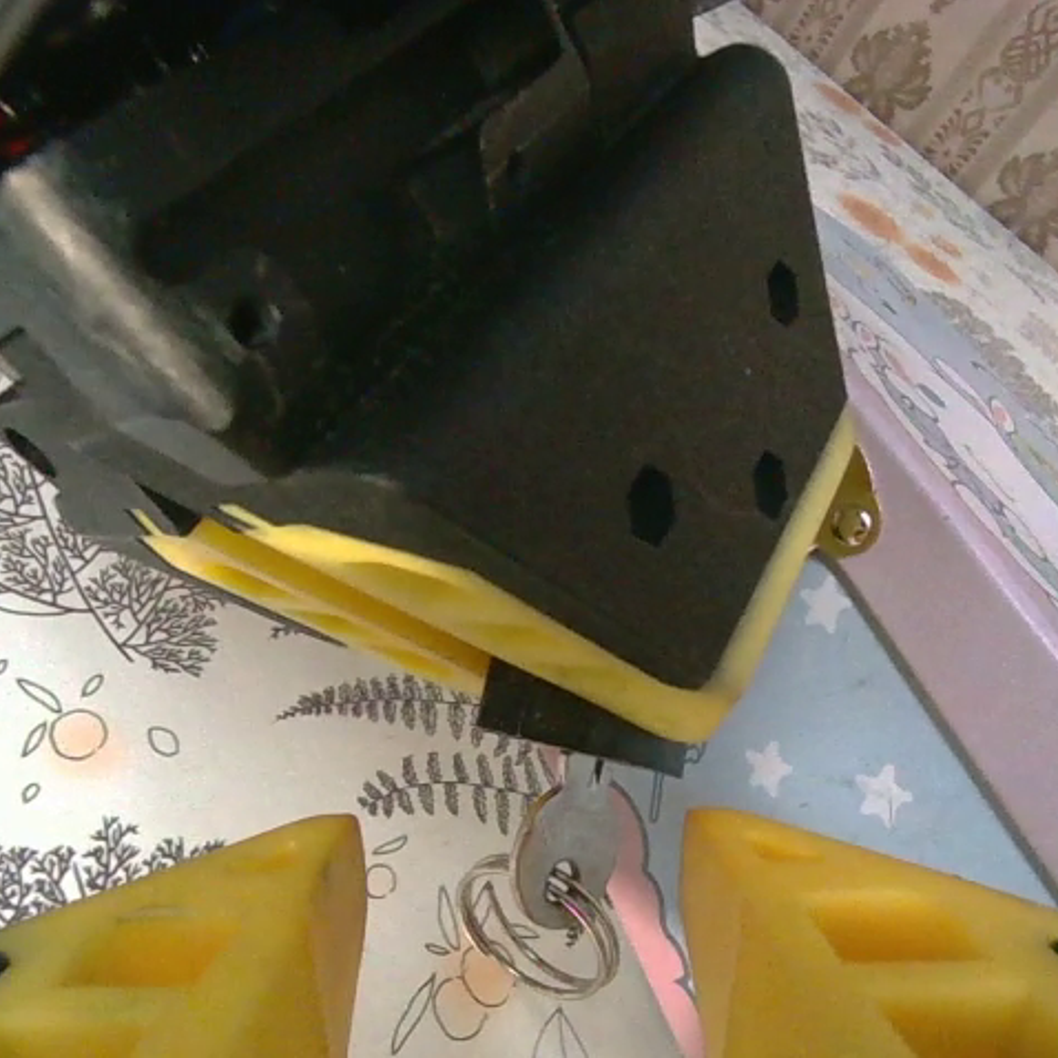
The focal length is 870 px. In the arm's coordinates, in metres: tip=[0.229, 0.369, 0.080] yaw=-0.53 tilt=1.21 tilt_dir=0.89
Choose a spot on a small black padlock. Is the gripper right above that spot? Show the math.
Small black padlock: at (589, 729)
Spot straight below the gripper: (524, 855)
Offset right in the picture ≈ 0.003 m
Offset up in the picture ≈ 0.010 m
Picture right, in the arm's axes = (cos(yaw), sin(yaw)) = (cos(-0.53), sin(-0.53)) = (0.863, -0.506)
Picture up, in the arm's axes = (-sin(yaw), cos(yaw)) = (0.506, 0.863)
Move = offset right × picture right + offset up × picture up = 0.003 × (0.863, -0.506) + 0.010 × (0.506, 0.863) = (0.008, 0.007) m
Goal = tip + move = (0.229, 0.369) + (0.008, 0.007) = (0.237, 0.376) m
Length of the move = √(0.008² + 0.007²) = 0.011 m
Lined up (within 0.02 m)? 0.011 < 0.02, so yes
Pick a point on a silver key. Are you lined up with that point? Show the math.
Silver key: at (572, 846)
Spot straight below the gripper: (524, 855)
Offset right in the picture ≈ 0.012 m
Offset up in the picture ≈ 0.007 m
Picture right, in the arm's axes = (cos(yaw), sin(yaw)) = (cos(-0.53), sin(-0.53)) = (0.863, -0.506)
Picture up, in the arm's axes = (-sin(yaw), cos(yaw)) = (0.506, 0.863)
Move = offset right × picture right + offset up × picture up = 0.012 × (0.863, -0.506) + 0.007 × (0.506, 0.863) = (0.014, 0.000) m
Goal = tip + move = (0.229, 0.369) + (0.014, 0.000) = (0.243, 0.369) m
Length of the move = √(0.014² + 0.000²) = 0.014 m
Lined up (within 0.02 m)? 0.014 < 0.02, so yes
